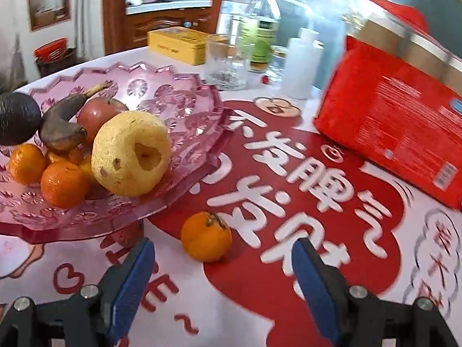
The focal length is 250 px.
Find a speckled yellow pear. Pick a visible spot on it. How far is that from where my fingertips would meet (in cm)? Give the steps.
Where the fingertips would meet: pixel (225, 244), depth ≈ 12.9 cm
Speckled yellow pear: pixel (132, 149), depth ≈ 17.8 cm
Forward = object depth - fingertip depth = 17.8 - 12.9 = 4.9 cm
Right of the fingertips ≈ -6.9 cm
Down from the fingertips ≈ -5.6 cm
Distance = √(forward² + right² + down²) = √(4.9² + (-6.9)² + (-5.6)²) = 10.1 cm
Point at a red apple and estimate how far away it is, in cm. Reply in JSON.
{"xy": [98, 110], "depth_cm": 24.0}
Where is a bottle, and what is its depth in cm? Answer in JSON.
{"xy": [259, 27], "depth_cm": 42.6}
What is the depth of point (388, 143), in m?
0.284
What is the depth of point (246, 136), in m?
0.328
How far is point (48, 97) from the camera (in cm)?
26.1
